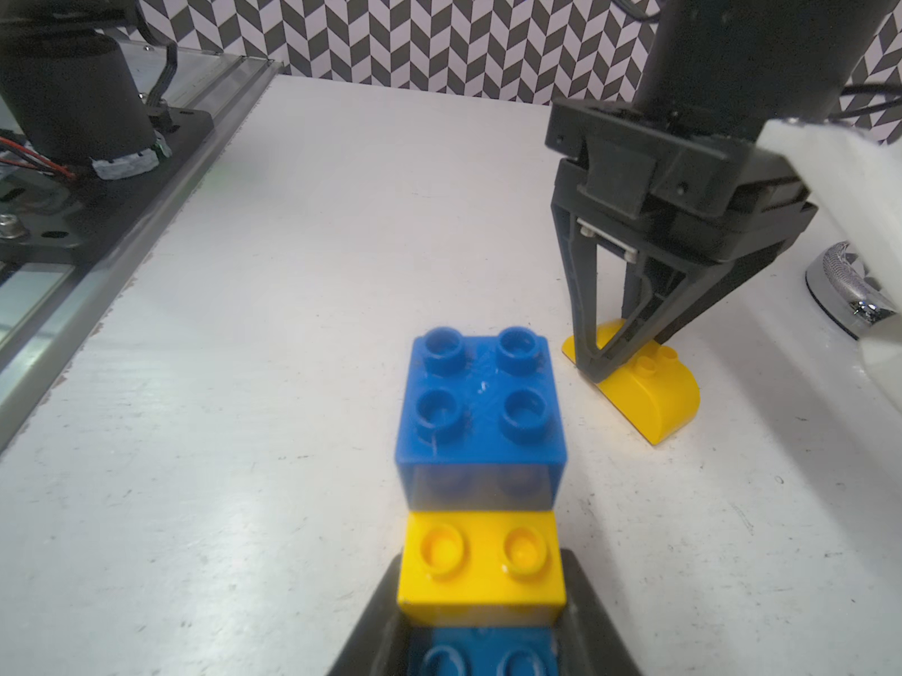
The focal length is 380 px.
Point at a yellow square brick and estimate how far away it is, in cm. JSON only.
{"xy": [482, 564], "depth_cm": 6.4}
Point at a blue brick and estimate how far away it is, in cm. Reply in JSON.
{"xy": [448, 651], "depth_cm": 6.4}
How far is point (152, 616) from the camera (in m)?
0.104
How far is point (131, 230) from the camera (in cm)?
20.9
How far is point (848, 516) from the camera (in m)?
0.157
